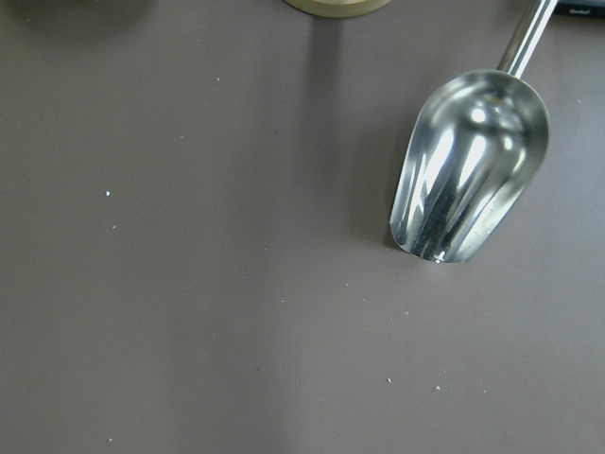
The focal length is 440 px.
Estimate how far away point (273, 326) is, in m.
0.354
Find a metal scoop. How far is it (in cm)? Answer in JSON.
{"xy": [468, 165], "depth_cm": 33.6}
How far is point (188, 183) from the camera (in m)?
0.360
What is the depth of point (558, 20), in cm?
36.8
